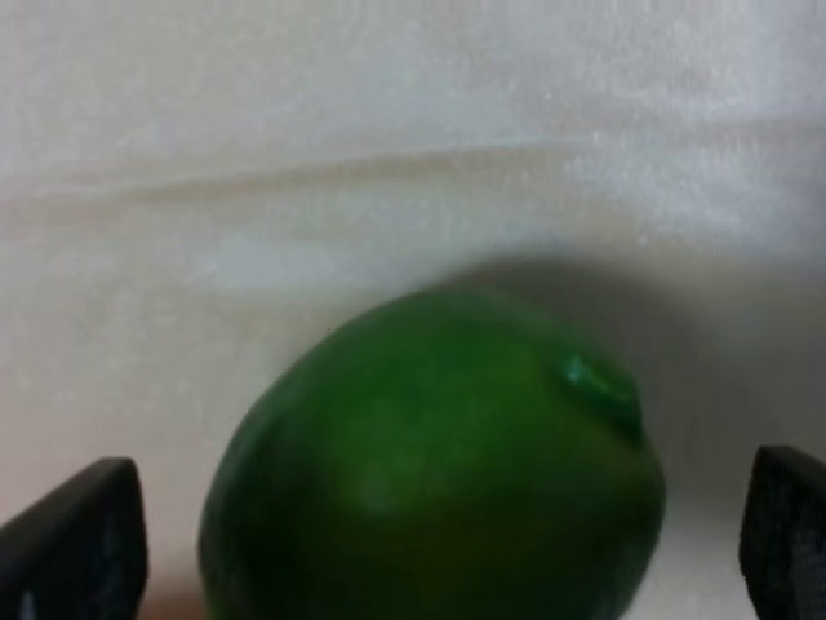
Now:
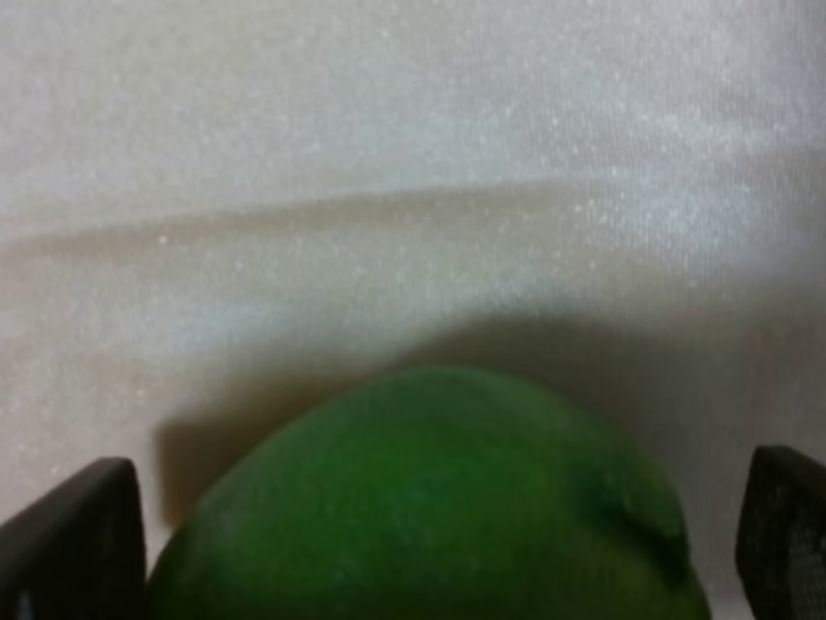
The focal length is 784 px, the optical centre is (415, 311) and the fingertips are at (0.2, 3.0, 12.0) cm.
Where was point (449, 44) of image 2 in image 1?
[464, 34]
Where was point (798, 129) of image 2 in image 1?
[747, 103]
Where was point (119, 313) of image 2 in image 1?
[198, 252]
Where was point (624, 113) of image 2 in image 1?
[604, 88]
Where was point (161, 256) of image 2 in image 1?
[232, 205]
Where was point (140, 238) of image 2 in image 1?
[215, 190]
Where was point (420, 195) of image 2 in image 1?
[439, 155]
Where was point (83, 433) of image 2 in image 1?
[165, 354]
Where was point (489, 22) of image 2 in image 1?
[495, 16]
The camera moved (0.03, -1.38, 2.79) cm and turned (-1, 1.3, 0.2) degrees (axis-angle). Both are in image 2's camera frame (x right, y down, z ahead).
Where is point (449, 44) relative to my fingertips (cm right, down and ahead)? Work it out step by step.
Same point in image 1: (464, 34)
Lens distortion: small, but the point shifts too little to triangulate reliably
Estimated depth ≈ 11.0 cm
Right of the camera = (x - centre x) × depth / focal length = (449 - 415) × 11.0 / 784 = 0.5 cm
Down from the camera = (y - centre y) × depth / focal length = (44 - 311) × 11.0 / 784 = -3.7 cm
Offset = (right, down, depth) - fingertips = (0.5, -3.7, 11.0) - (0.2, 3.0, 12.0) = (0.3, -6.7, -1.0) cm
Between the fingers? no
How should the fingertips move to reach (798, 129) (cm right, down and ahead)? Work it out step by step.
Same point in image 1: (747, 103)
Lens distortion: small
Without the rotation = (747, 103) rotated by (1, -1.3, -0.2) degrees = (727, 89)
Parallax in x = 727 - 798 = -71 px
Pixels from centre = 727 - 415 = 312 px
Depth = (focal length × move right - pixels from centre × move ahead) / parallax = (784 × 0.03 - 312 × 2.79) / (-71) = (23.52 - 870.48) / (-71) = -846.96 / (-71) = 11.9 cm
Right of the camera = (x - centre x) × depth / focal length = (798 - 415) × 11.9 / 784 = 5.8 cm
Down from the camera = (y - centre y) × depth / focal length = (129 - 311) × 11.9 / 784 = -2.8 cm
Offset = (right, down, depth) - fingertips = (5.8, -2.8, 11.9) - (0.2, 3.0, 12.0) = (5.6, -5.8, -0.1) cm
Between the fingers? no
